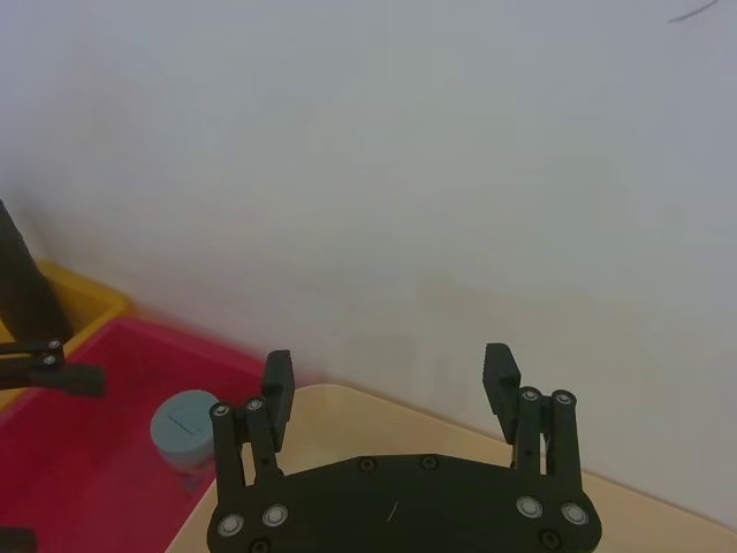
- sensor-to-point (538, 119) distance: 0.193 m.
- point (130, 106) z-depth: 0.288 m.
- distance from camera to point (202, 285): 0.371 m.
- nearest pick (point (266, 142), point (133, 479)): Point (266, 142).
